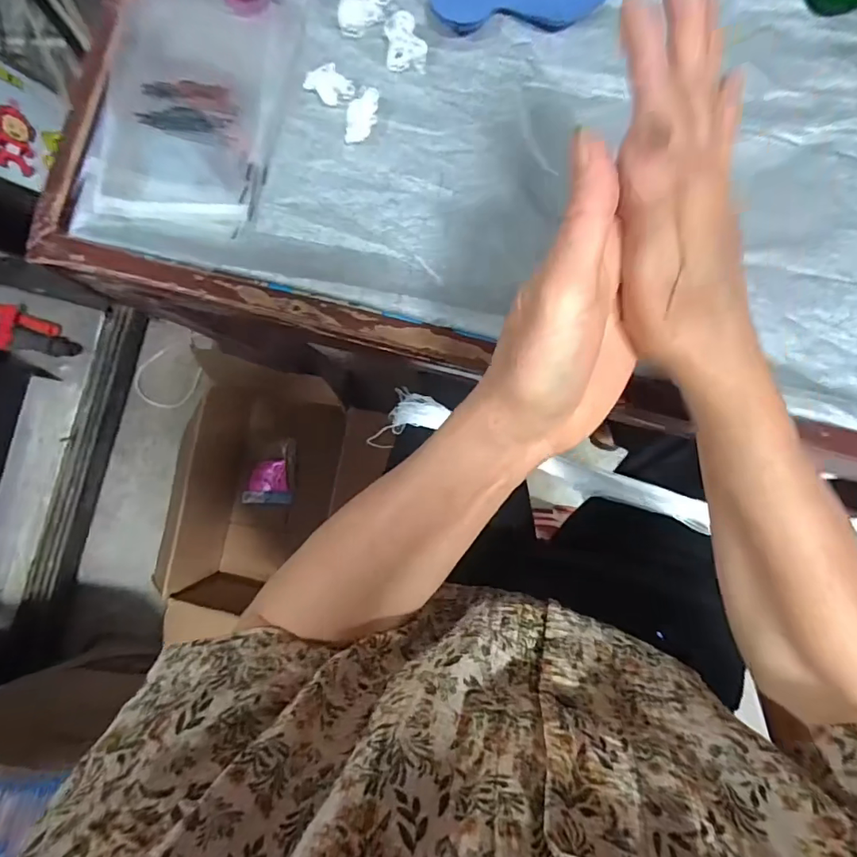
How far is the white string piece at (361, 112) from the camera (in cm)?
37.7
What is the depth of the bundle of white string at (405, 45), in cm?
37.3
